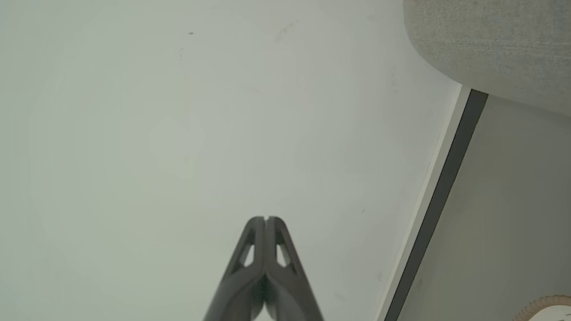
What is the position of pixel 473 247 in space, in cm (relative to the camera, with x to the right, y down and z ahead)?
(40.1, 18.4, 65.6)

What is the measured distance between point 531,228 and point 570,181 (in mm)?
100

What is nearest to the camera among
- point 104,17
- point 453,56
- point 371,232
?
point 453,56

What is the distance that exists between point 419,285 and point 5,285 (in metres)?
1.074

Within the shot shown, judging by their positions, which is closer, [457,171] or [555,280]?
[555,280]

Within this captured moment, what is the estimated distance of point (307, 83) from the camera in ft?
2.059

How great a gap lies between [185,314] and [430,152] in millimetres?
748

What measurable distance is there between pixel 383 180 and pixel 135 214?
22.49 inches

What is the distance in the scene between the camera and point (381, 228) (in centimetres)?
77.1

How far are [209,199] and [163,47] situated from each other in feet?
1.023

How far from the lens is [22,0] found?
520mm

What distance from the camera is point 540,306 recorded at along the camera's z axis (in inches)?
13.79

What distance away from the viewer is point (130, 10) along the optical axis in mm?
548

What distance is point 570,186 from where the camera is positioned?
19.08 inches

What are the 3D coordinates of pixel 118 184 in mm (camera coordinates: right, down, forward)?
(-359, 50, 649)

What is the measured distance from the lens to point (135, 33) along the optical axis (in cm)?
56.0

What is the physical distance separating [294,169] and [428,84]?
1.037 feet

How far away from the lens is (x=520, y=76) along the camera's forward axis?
0.804 feet

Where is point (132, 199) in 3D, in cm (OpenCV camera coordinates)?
(-33.8, 8.4, 66.5)

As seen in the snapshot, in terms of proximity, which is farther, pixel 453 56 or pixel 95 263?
pixel 95 263

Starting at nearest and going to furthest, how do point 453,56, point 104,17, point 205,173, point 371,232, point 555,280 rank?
point 453,56
point 555,280
point 104,17
point 205,173
point 371,232

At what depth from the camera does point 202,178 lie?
0.669 meters

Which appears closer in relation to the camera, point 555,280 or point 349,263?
point 555,280
